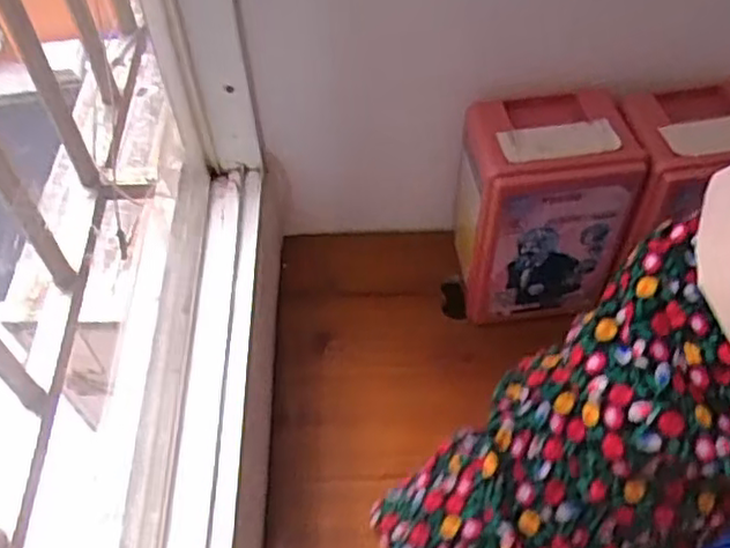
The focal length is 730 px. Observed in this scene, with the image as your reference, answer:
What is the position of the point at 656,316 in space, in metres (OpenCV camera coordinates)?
(0.118, 0.017, 0.294)

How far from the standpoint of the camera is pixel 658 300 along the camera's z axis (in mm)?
290

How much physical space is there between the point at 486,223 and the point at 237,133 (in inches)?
9.98

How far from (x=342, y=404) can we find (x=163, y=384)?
196 millimetres

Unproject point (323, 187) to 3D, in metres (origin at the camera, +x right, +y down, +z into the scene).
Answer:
(-0.049, -0.104, 0.894)

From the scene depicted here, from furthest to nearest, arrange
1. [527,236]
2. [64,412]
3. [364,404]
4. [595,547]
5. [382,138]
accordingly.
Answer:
[64,412], [382,138], [364,404], [527,236], [595,547]

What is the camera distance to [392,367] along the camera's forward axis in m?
0.749

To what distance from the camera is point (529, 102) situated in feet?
2.175

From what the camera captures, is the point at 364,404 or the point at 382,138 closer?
the point at 364,404

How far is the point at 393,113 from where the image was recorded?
2.518 ft

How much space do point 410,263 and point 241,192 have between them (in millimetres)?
207

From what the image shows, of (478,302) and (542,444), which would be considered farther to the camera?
(478,302)

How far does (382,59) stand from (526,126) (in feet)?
0.465

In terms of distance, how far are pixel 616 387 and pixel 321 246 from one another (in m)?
0.544

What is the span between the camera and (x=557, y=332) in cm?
77.0

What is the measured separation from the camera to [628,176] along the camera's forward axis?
2.001ft

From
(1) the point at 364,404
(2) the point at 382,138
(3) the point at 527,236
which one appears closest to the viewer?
(3) the point at 527,236

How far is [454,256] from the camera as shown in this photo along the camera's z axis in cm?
82.3

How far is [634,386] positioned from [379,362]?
0.471 metres

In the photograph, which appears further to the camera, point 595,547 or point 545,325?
point 545,325

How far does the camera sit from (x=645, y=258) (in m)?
0.304

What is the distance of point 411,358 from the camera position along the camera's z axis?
0.756 metres

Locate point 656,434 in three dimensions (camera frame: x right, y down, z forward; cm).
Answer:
(11.3, 6.2, 28.2)
